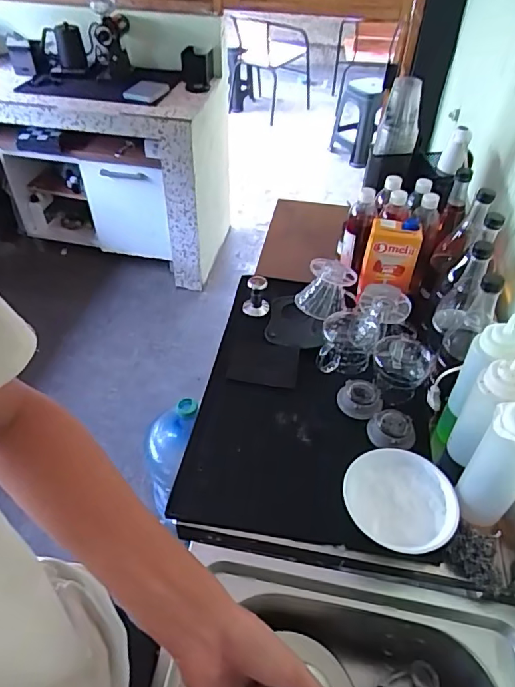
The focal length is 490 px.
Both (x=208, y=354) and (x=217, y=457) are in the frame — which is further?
(x=208, y=354)

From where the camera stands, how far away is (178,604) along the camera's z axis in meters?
0.38

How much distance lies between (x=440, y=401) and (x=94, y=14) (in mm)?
2263

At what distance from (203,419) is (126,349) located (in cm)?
136.8

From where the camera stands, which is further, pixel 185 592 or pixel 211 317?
pixel 211 317

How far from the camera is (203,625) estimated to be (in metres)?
0.38

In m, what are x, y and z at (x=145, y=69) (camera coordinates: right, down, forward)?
(-0.532, -1.298, 2.322)

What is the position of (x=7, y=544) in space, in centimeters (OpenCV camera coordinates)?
(-15.5, 12.5, 30.5)

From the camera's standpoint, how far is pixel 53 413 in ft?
1.40

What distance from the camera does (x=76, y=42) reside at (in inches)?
92.15

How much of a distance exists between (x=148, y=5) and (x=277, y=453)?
227.0 cm

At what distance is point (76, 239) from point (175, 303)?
2.305 feet

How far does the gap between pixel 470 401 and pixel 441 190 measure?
0.55 meters

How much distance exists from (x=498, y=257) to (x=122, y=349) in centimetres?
158.7

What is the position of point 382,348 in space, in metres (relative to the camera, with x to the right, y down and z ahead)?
(0.233, 0.009, 0.909)

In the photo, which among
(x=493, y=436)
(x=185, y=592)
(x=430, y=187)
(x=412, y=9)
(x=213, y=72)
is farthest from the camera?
(x=213, y=72)

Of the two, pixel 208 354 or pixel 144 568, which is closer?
pixel 144 568

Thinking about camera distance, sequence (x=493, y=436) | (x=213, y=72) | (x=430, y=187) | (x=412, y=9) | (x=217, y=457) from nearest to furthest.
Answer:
(x=493, y=436)
(x=217, y=457)
(x=430, y=187)
(x=412, y=9)
(x=213, y=72)

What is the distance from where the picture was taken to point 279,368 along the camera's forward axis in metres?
0.95

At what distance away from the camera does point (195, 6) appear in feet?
7.07

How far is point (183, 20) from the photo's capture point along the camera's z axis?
6.797ft

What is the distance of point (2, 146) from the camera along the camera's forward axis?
7.569 feet

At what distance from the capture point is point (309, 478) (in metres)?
0.82
